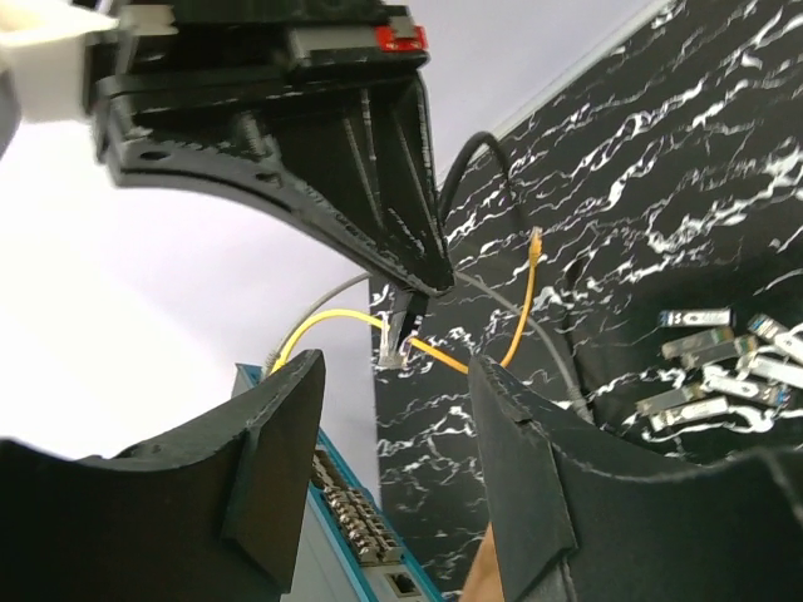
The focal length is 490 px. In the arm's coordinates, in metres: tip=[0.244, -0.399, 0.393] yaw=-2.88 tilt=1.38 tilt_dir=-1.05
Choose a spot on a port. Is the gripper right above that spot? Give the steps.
Port: at (403, 583)
Going straight down, the gripper lands at: (796, 450)
Gap right in the image ≈ -0.101 m
Gap up in the image ≈ -0.075 m
Image right, in the arm's axes = (cos(yaw), sin(yaw)) = (cos(-2.88), sin(-2.88)) = (-0.966, -0.259)
Image up, in the arm's axes = (-sin(yaw), cos(yaw)) = (0.259, -0.966)
Move = gap right · image right + gap up · image up = -0.101 · (-0.966, -0.259) + (-0.075) · (0.259, -0.966) = (0.078, 0.099) m
Goal = tip + move = (0.244, -0.399) + (0.078, 0.099) = (0.322, -0.300) m
Length of the move = √(0.078² + 0.099²) = 0.126 m
Lined up (within 0.02 m)? 0.126 ≥ 0.02, so no
